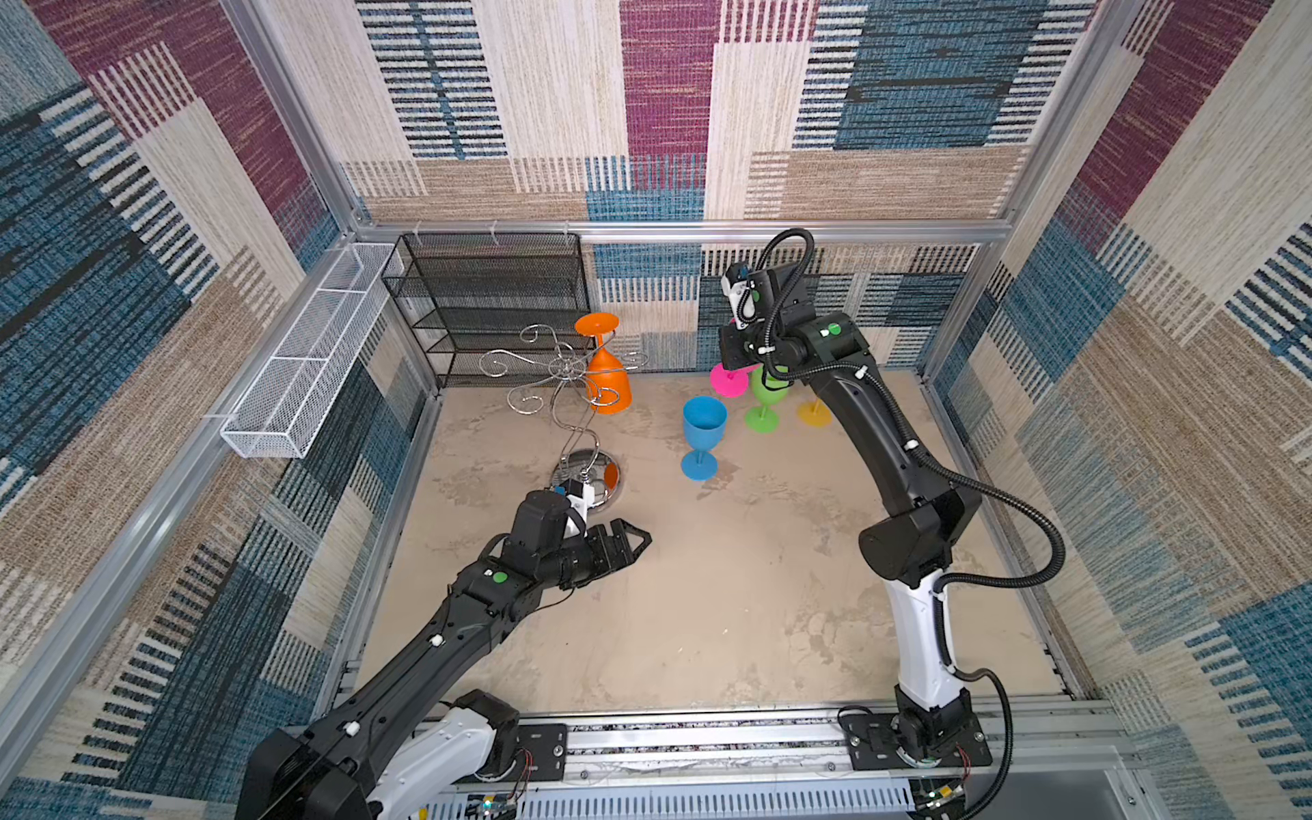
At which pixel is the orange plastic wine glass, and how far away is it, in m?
(609, 387), 0.936 m
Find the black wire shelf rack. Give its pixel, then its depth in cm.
(482, 309), 112.2 cm
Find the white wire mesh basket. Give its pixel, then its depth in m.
(285, 409), 0.718 m
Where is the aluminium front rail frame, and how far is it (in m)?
(627, 767), 0.735 m
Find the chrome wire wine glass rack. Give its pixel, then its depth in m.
(569, 373), 0.797 m
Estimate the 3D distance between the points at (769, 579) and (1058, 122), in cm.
89.0
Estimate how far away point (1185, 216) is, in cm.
66.0
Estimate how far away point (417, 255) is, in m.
0.97
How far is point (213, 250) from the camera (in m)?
0.66
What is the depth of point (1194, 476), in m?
0.65
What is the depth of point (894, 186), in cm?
94.3
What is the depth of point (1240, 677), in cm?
60.9
